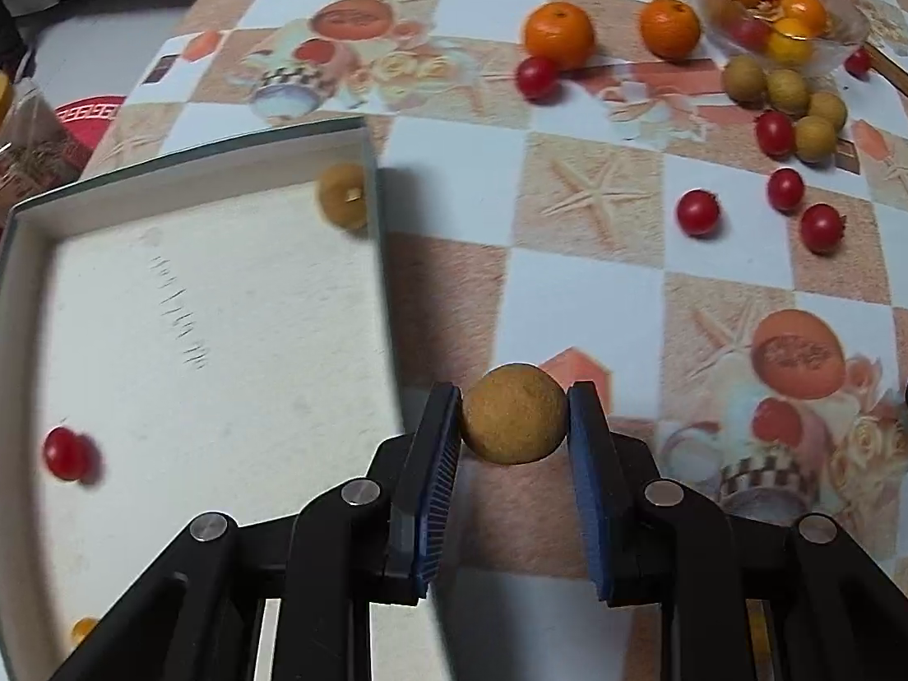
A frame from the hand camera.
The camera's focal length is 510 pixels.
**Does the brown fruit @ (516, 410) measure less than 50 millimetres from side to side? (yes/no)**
yes

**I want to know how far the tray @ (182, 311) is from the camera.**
The depth is 184 millimetres.

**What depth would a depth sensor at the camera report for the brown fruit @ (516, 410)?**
105 millimetres or so.

